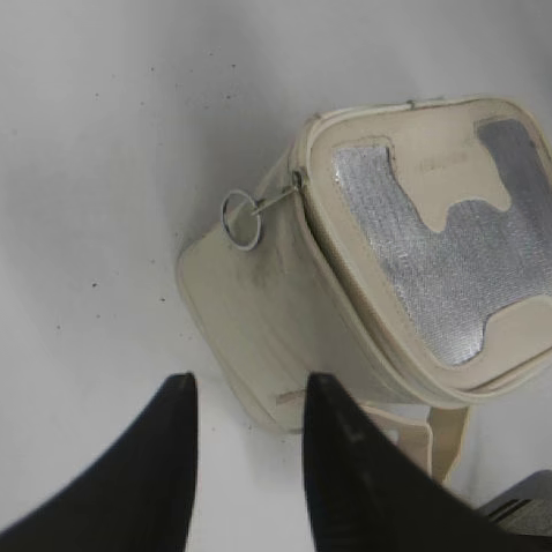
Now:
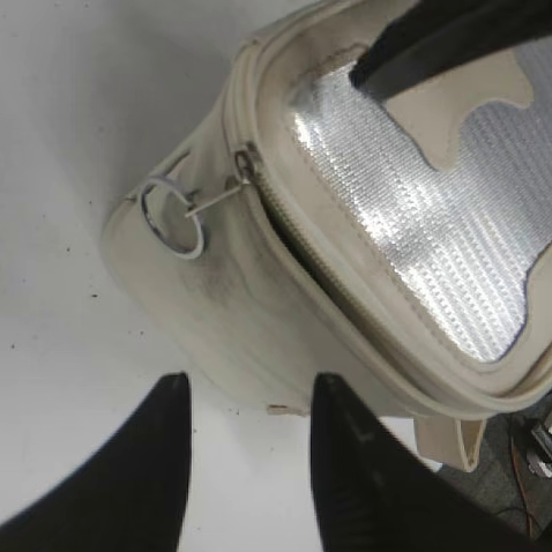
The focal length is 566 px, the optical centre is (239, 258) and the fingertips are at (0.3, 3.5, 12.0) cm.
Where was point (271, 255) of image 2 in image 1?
[303, 242]
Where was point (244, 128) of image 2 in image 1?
[301, 158]
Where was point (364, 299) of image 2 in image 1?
[360, 283]
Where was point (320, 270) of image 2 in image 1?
[333, 256]
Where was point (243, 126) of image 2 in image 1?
[300, 156]
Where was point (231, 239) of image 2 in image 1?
[278, 232]
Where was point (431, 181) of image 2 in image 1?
[422, 236]
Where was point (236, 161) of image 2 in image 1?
[292, 176]
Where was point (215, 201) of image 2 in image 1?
[274, 201]
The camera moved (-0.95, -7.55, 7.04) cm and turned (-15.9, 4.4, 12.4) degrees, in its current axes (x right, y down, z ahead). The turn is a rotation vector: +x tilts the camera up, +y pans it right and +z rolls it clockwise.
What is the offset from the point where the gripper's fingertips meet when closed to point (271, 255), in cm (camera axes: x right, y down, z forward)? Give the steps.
In image 1: (303, 242)
Lens distortion: small
With the camera's turn undone = (303, 242) rotated by (15.9, -4.4, -12.4) degrees = (239, 72)
Disparity in y = 72 − 255 = -183 px
Pixels from centre = 72 − 258 = -186 px
Depth = (focal length × move down − pixels from centre × move ahead) / disparity = (566 × (-7.55) − (-186) × 7.04) / (-183) = (-4273.3 − (-1309.44)) / (-183) = -2963.86 / (-183) = 16.2 cm
Right of the camera = (x − centre x) × depth / focal length = (271 − 239) × 16.2 / 566 = 0.9 cm
Down from the camera = (y − centre y) × depth / focal length = (255 − 258) × 16.2 / 566 = -0.1 cm
From the fingertips = (right, down, depth) − fingertips = (0.9, -0.1, 16.2) − (0.3, 3.5, 12.0) = (0.6, -3.6, 4.2) cm
Is that point where the fingertips would close? no
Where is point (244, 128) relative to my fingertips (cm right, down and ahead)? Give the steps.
In image 1: (301, 158)
Lens distortion: small
With the camera's turn undone = (301, 158) rotated by (15.9, -4.4, -12.4) degrees = (218, -23)
Disparity in y = -23 − 128 = -151 px
Pixels from centre = -23 − 258 = -281 px
Depth = (focal length × move down − pixels from centre × move ahead) / disparity = (566 × (-7.55) − (-281) × 7.04) / (-151) = (-4273.3 − (-1978.24)) / (-151) = -2295.06 / (-151) = 15.2 cm
Right of the camera = (x − centre x) × depth / focal length = (244 − 239) × 15.2 / 566 = 0.1 cm
Down from the camera = (y − centre y) × depth / focal length = (128 − 258) × 15.2 / 566 = -3.5 cm
From the fingertips = (right, down, depth) − fingertips = (0.1, -3.5, 15.2) − (0.3, 3.5, 12.0) = (-0.2, -7.0, 3.2) cm
Is that point where the fingertips would close? no
